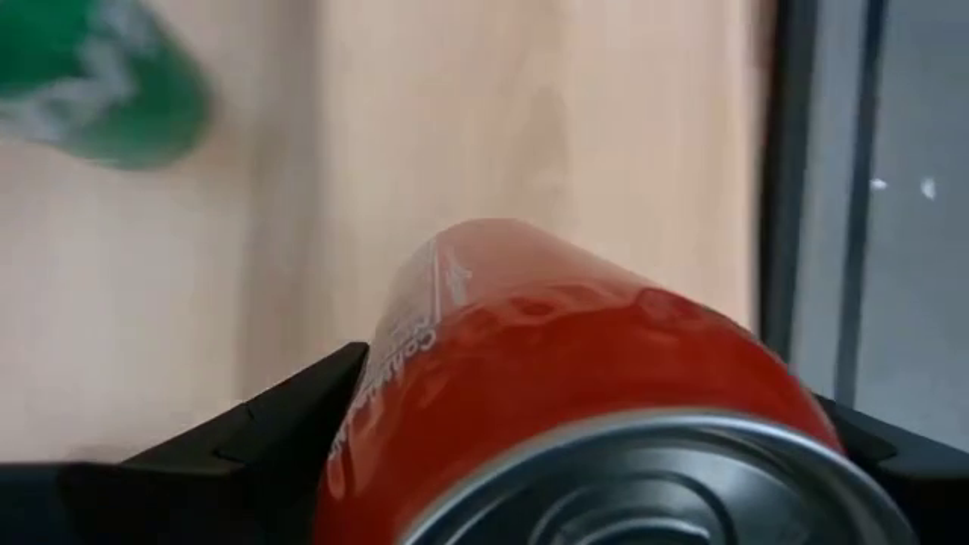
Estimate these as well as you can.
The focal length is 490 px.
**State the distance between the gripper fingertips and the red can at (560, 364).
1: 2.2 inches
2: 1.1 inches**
1

